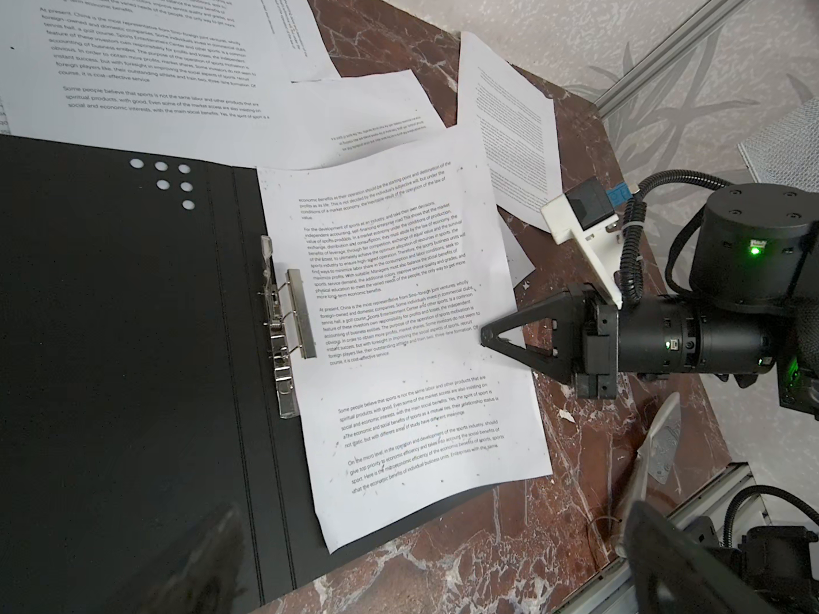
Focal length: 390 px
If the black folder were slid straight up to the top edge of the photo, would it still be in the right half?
No

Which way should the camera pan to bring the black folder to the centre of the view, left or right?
Left

